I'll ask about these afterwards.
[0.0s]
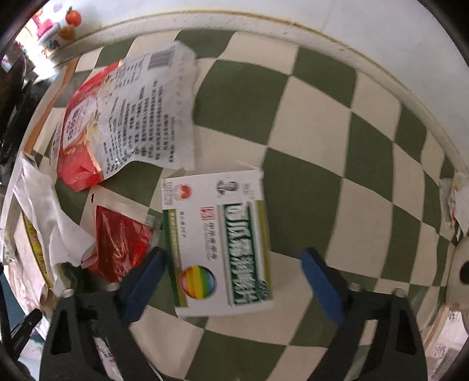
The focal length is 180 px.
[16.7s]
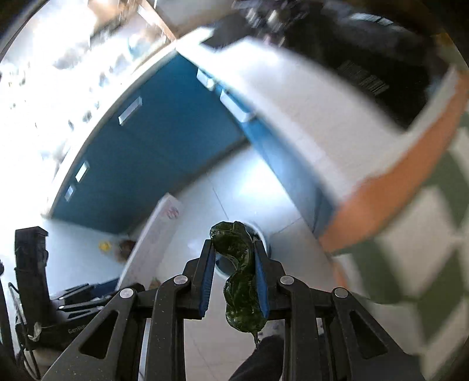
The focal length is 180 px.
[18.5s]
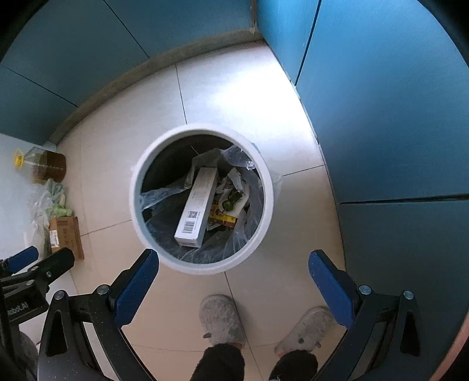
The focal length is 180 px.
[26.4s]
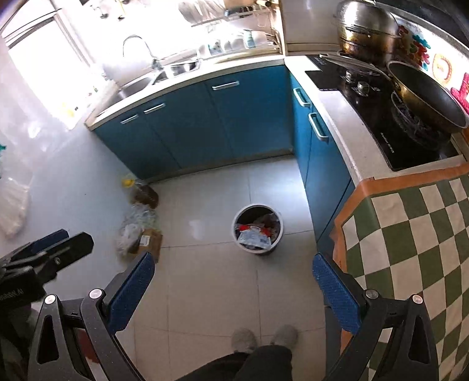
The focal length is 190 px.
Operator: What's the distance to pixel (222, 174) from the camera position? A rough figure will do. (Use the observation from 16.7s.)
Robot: About 112cm from the camera.
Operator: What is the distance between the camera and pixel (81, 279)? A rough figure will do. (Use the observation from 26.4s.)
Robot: Maybe 69cm.
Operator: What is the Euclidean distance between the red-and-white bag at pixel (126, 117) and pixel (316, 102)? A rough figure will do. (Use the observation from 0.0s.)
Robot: approx 17cm
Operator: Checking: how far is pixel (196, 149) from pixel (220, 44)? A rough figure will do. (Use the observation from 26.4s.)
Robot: Best guess: 70cm.
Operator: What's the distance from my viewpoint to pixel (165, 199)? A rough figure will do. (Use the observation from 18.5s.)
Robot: The depth is 34cm.
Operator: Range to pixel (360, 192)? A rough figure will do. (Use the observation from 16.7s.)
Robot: 11cm or so.
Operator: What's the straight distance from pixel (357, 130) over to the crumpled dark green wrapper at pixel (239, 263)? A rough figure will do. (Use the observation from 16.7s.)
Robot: About 14cm.
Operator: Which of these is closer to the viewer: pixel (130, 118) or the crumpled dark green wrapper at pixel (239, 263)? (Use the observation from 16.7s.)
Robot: the crumpled dark green wrapper at pixel (239, 263)
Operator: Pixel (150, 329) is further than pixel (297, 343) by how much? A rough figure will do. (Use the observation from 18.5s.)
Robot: It's 8cm deeper.
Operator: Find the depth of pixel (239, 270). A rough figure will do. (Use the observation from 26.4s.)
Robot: Approximately 103cm.
